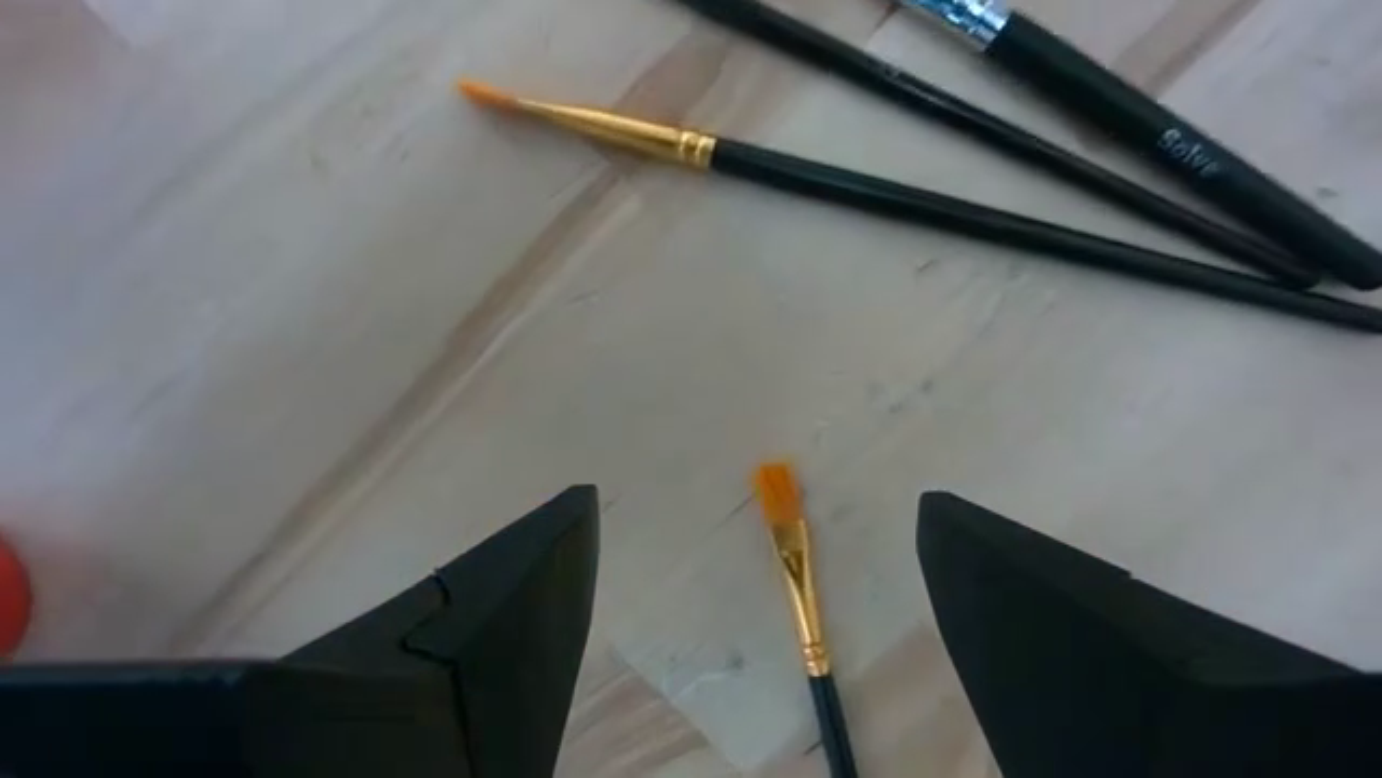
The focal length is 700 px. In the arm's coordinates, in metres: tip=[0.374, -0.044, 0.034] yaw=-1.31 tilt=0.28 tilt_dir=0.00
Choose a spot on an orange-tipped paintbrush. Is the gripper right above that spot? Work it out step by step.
Orange-tipped paintbrush: at (774, 478)
Spot straight below the gripper: (742, 487)
Gap right in the picture ≈ 0.006 m
Gap up in the picture ≈ 0.002 m
Picture right, in the arm's axes = (cos(yaw), sin(yaw)) = (cos(-1.31), sin(-1.31)) = (0.258, -0.966)
Picture up, in the arm's axes = (-sin(yaw), cos(yaw)) = (0.966, 0.258)
Move = gap right × picture right + gap up × picture up = 0.006 × (0.258, -0.966) + 0.002 × (0.966, 0.258) = (0.003, -0.005) m
Target = tip + move = (0.374, -0.044) + (0.003, -0.005) = (0.377, -0.049) m
Distance to move = √(0.003² + (-0.005)²) = 0.006 m
Lined up (within 0.02 m)? 0.006 < 0.02, so yes
